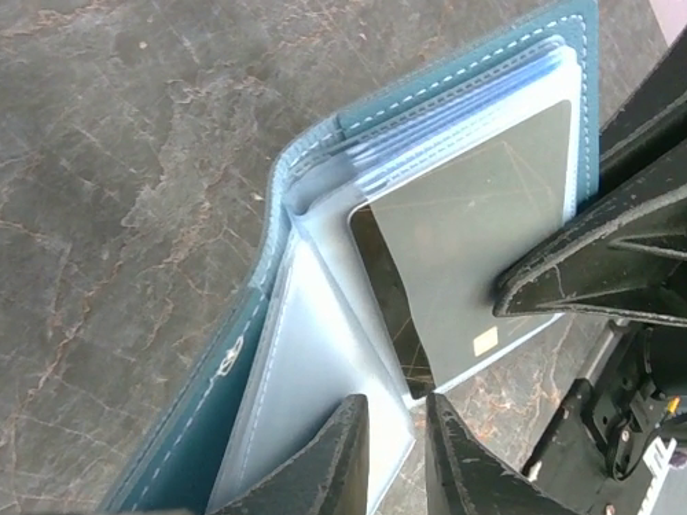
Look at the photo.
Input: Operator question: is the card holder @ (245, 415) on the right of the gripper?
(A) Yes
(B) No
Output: (B) No
